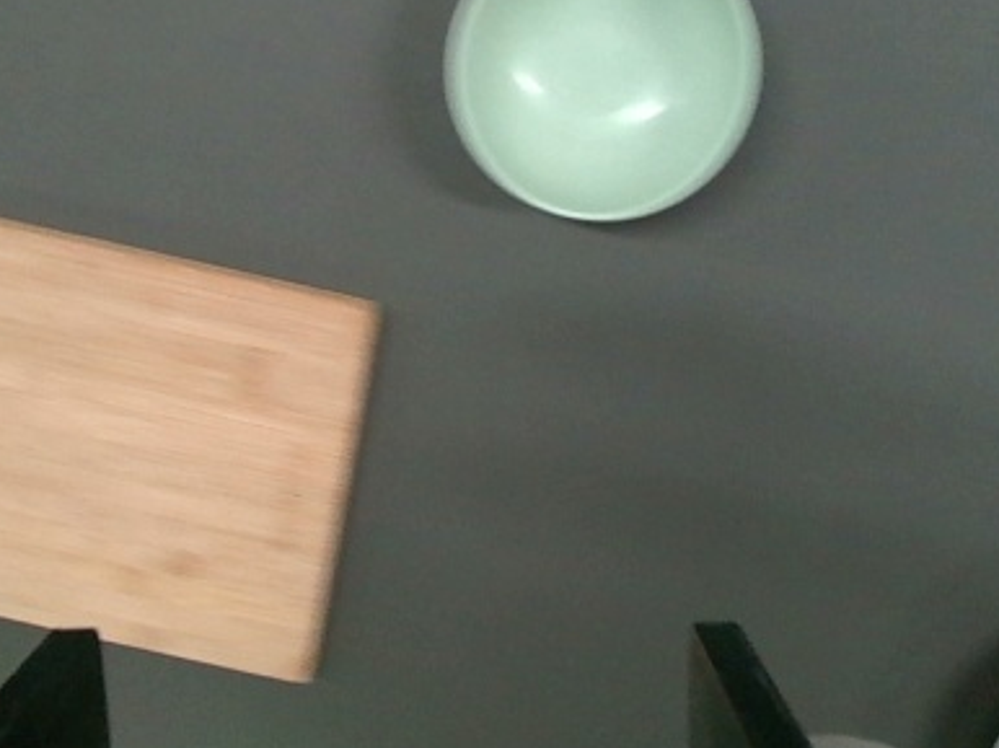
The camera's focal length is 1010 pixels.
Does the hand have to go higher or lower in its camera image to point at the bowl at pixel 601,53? up
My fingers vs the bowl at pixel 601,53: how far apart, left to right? 78 millimeters to the right
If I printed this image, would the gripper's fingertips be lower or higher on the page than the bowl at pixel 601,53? lower
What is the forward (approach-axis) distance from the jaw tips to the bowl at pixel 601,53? 344 millimeters
